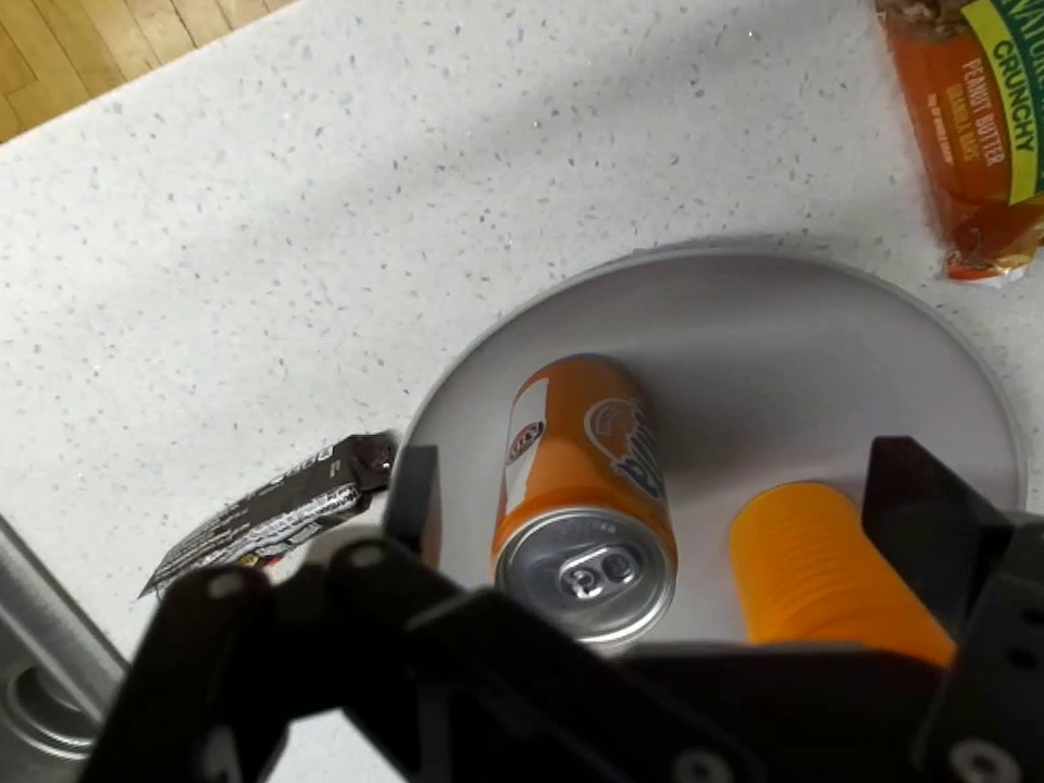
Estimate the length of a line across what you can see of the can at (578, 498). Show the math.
True size ≈ 5.2 cm
Edges: (502, 488), (668, 511)
Size in pixels = √((668 − 502)² + (511 − 488)²) = 168 px
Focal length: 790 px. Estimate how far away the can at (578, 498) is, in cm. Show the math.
Depth = focal length × true size / size in pixels = 790 × 5.2 / 168 = 24.5 cm
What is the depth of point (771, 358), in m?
0.312
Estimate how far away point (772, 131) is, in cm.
27.5
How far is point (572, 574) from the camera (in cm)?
23.7
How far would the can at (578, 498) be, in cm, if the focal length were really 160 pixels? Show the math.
Depth = focal length × true size / size in pixels = 160 × 5.2 / 168 = 5.0 cm
